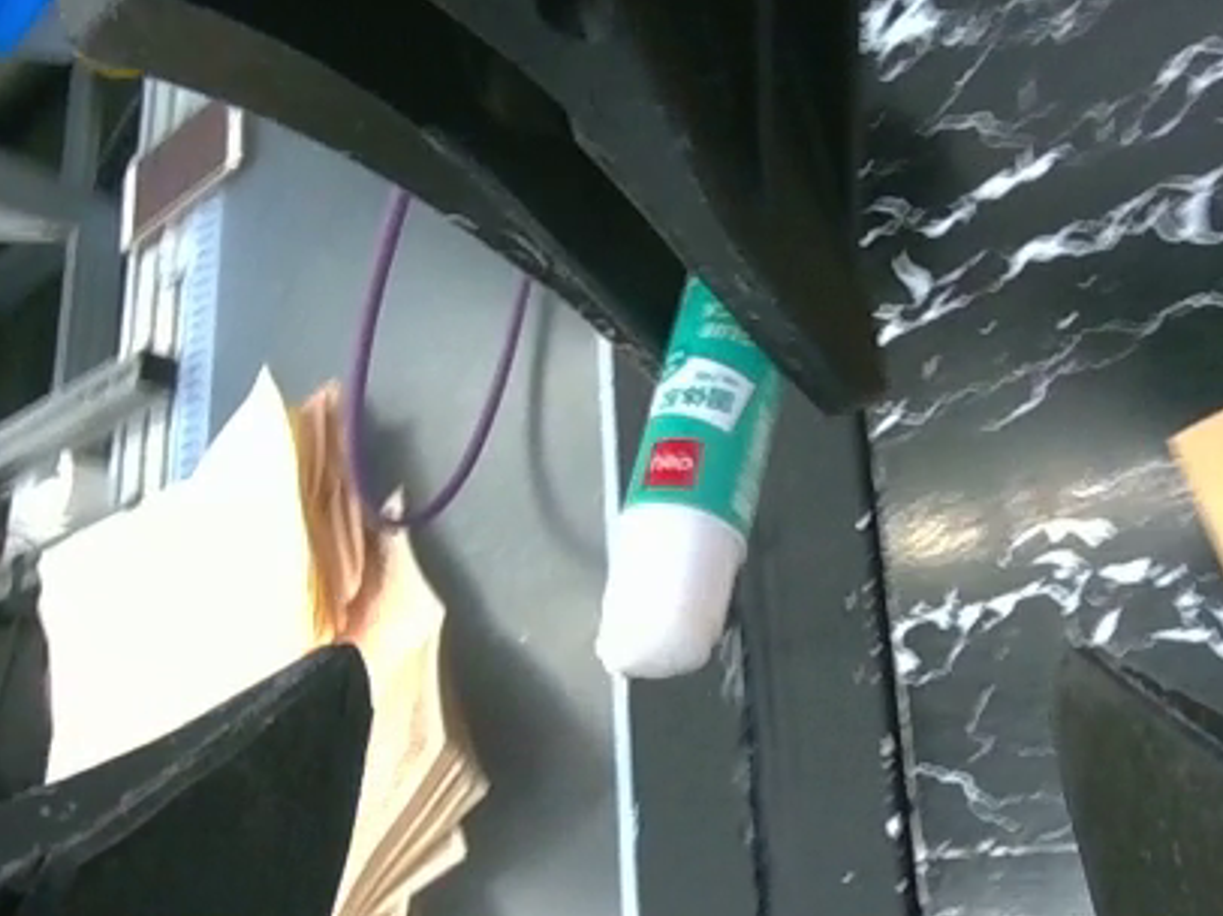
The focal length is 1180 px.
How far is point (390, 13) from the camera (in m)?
0.17
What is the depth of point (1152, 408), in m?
0.40
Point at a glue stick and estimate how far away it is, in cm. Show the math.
Pixel: (688, 516)
Opposite edges: (634, 470), (755, 506)
Apparent size = √((755 - 634)² + (506 - 470)²) = 126 px
Actual size ≈ 1.9 cm
Depth = focal length · actual size / apparent size = 1180 · 1.9 / 126 = 17.8 cm
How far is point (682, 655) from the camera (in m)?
0.17
